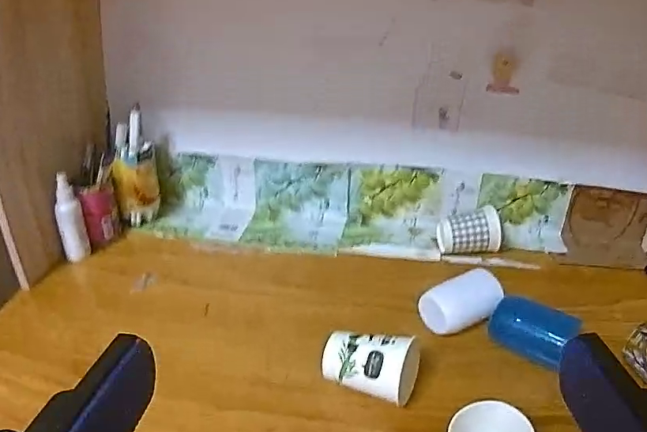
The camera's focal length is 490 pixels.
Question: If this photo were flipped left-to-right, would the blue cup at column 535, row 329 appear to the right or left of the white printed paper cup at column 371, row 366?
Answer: left

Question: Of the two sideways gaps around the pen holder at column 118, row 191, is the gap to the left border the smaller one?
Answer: yes

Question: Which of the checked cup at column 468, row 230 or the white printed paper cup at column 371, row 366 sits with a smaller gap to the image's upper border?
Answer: the checked cup

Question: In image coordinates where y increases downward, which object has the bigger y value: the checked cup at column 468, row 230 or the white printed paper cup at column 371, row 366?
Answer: the white printed paper cup

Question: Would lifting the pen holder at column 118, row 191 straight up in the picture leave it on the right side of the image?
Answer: no

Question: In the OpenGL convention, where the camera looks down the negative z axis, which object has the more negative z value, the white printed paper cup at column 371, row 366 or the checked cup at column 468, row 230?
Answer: the checked cup

